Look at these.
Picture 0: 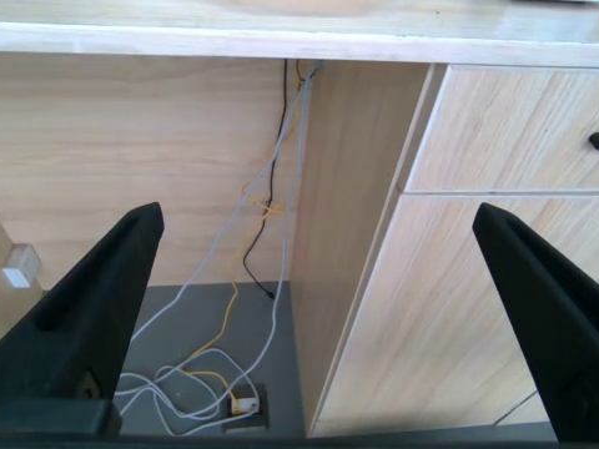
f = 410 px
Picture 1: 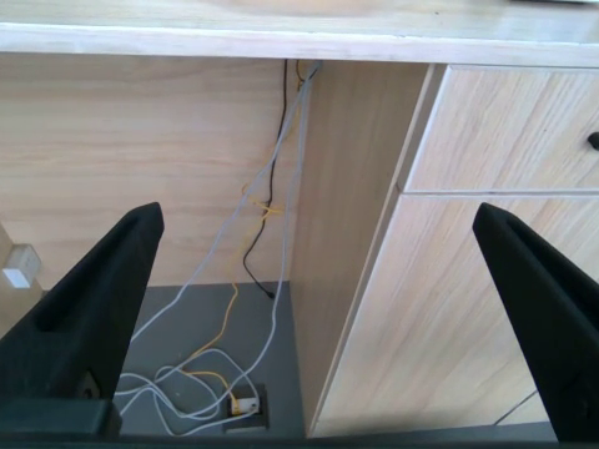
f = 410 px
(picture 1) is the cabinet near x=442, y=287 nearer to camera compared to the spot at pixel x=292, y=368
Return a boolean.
True
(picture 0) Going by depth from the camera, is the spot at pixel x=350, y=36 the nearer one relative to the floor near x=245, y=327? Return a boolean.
True
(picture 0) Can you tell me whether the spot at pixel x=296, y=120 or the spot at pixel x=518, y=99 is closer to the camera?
spot at pixel x=518, y=99
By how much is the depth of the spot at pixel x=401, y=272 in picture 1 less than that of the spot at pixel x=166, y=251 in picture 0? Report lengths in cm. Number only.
60.2
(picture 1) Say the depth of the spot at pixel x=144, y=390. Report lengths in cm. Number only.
101.8
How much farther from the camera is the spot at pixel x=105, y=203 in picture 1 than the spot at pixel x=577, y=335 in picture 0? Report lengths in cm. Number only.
89.2
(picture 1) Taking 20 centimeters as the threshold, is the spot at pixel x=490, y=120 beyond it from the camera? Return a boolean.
True
